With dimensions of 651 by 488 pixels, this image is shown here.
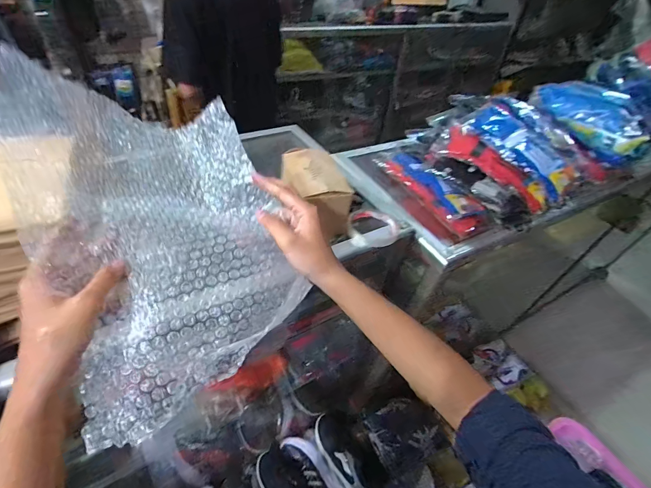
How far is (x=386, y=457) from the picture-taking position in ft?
3.30

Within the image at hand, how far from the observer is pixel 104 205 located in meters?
0.35

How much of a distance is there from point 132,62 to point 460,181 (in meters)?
1.68

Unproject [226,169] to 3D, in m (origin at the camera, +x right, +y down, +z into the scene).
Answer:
(-0.121, -0.091, 0.413)

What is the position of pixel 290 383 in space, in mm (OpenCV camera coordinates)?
(-114, 448, 1084)

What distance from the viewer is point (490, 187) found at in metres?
0.68

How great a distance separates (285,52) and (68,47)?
3.734 ft

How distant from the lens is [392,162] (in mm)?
763

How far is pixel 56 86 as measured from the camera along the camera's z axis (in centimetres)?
147.4

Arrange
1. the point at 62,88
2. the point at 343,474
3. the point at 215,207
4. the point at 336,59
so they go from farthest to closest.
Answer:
the point at 336,59 → the point at 62,88 → the point at 343,474 → the point at 215,207

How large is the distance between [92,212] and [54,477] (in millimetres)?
232

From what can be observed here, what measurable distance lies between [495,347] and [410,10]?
6.058 feet

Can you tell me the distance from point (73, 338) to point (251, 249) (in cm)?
17.4

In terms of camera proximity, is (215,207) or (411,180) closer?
(215,207)

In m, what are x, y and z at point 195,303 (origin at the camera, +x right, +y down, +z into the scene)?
(-0.124, 0.056, 0.318)

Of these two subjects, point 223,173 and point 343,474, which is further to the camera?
point 343,474

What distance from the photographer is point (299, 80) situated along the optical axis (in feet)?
7.21

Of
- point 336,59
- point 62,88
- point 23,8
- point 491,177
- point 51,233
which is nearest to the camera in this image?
point 51,233

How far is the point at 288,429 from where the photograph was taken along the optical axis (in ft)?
3.39

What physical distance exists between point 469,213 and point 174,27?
3.331ft

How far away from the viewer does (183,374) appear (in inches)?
11.37

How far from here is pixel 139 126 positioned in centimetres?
41.9

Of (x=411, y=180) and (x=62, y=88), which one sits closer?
(x=411, y=180)
